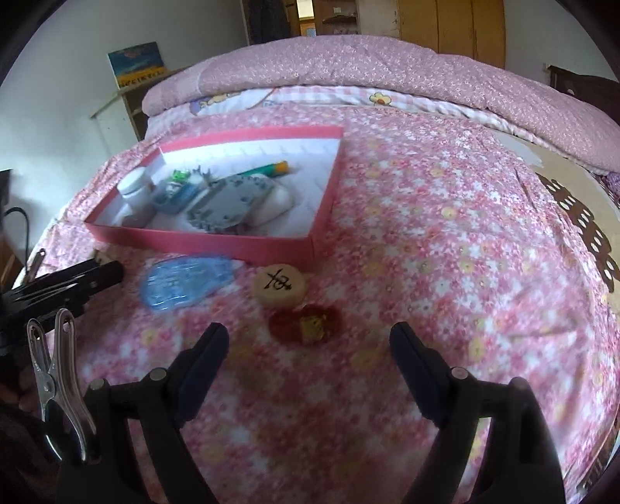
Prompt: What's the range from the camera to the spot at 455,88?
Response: 36.4 centimetres

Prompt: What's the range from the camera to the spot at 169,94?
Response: 49.7 centimetres

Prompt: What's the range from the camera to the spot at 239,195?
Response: 16.1 centimetres

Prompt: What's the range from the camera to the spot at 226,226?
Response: 14.1 centimetres

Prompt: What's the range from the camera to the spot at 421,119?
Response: 35.9 centimetres

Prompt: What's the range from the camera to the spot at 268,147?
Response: 26.2 centimetres

